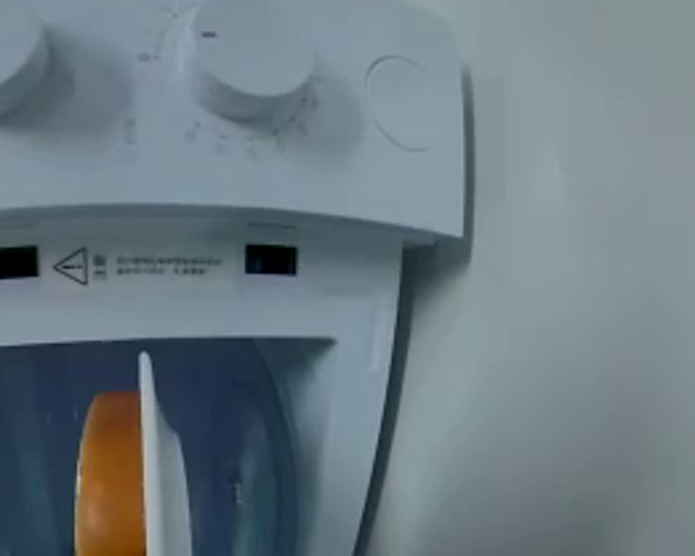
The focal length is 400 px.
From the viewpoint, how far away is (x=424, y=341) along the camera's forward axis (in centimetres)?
22.2

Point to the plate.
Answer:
(155,464)

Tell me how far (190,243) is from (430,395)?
0.140 metres

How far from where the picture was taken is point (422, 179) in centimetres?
17.1

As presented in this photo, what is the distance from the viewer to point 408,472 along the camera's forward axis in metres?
0.214

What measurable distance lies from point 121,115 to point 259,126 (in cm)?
4.3

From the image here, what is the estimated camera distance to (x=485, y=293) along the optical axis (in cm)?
19.5

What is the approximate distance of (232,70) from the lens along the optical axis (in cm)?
11.6

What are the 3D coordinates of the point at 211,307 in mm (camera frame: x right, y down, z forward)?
(-52, 10, 157)

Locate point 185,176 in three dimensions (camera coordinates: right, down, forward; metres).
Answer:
(-0.046, -0.033, 0.122)

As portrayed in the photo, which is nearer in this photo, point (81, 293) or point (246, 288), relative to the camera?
point (81, 293)

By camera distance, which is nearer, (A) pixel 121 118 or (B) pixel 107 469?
(B) pixel 107 469

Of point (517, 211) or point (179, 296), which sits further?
point (517, 211)

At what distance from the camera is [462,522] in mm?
177

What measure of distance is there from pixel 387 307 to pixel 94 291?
0.433 ft

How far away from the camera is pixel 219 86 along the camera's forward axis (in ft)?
0.383

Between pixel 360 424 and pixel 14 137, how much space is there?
0.624ft

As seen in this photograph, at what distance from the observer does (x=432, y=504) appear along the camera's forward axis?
0.639 feet
